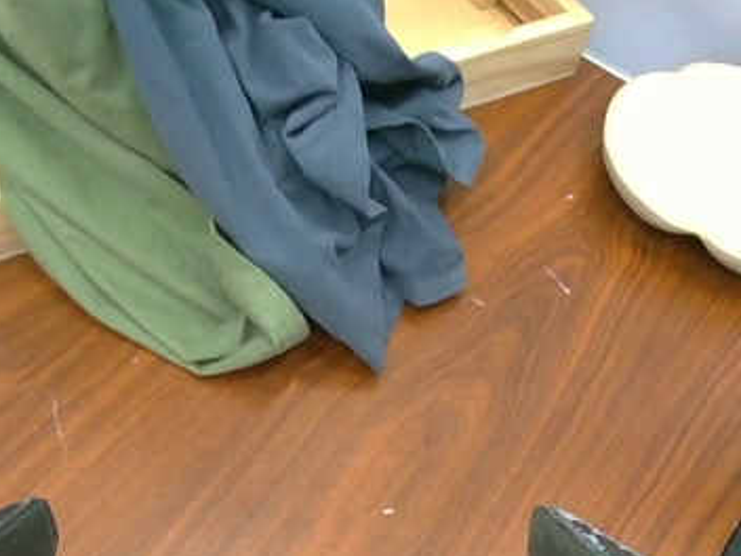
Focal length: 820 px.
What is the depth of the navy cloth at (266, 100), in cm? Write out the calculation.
Physical size: about 14.2 cm
Edge pixels: (177, 166), (381, 17)
Apparent size = sqrt((381 - 177)^2 + (166 - 17)^2) = 253 px
Depth = focal length * physical size / apparent size = 820 * 14.2 / 253 = 46.0 cm
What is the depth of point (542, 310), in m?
0.549
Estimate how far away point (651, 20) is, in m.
0.699
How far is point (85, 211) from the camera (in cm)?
47.6
